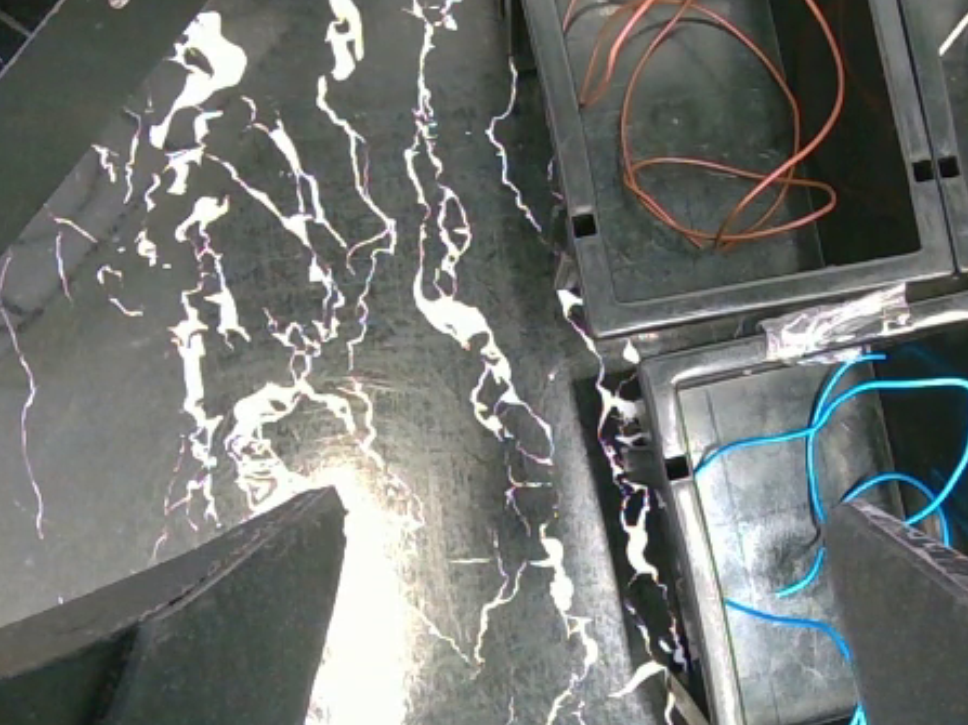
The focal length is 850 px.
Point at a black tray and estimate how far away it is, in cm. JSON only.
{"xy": [644, 273], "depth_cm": 33.3}
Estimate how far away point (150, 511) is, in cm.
31.3
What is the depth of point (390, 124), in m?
0.330
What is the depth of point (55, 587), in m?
0.308
